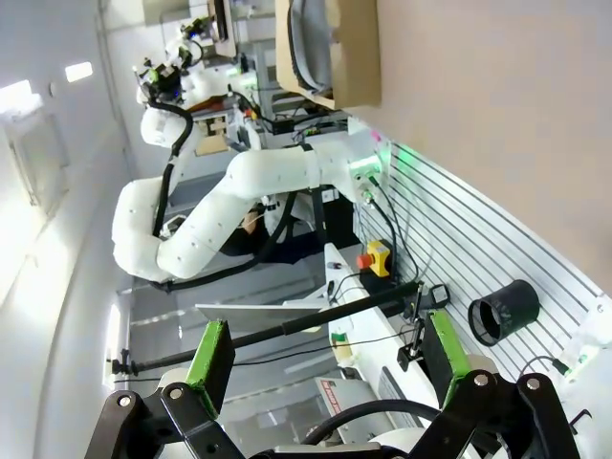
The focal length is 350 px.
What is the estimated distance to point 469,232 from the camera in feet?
2.03

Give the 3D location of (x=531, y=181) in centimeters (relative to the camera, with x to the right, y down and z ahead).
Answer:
(22.6, -5.6, 29.6)

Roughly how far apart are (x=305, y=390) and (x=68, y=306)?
2.12 metres

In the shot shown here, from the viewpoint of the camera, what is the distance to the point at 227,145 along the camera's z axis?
3.33 metres

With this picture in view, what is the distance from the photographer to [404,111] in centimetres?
48.6

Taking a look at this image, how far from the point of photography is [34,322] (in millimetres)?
1816

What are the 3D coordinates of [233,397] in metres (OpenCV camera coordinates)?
(-0.609, 1.344, 2.674)

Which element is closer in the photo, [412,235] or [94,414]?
[412,235]

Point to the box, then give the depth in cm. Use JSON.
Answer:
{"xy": [349, 53], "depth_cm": 47.4}

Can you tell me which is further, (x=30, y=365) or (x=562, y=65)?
(x=30, y=365)

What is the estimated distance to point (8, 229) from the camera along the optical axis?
173.5 cm

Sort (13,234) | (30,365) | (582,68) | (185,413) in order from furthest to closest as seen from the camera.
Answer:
(13,234), (30,365), (582,68), (185,413)

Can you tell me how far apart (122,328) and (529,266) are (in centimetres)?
346.6

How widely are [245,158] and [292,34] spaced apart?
324 mm

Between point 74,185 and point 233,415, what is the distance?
8.825ft

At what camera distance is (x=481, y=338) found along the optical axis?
0.50 m

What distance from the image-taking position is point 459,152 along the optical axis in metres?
0.40

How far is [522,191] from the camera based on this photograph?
311mm
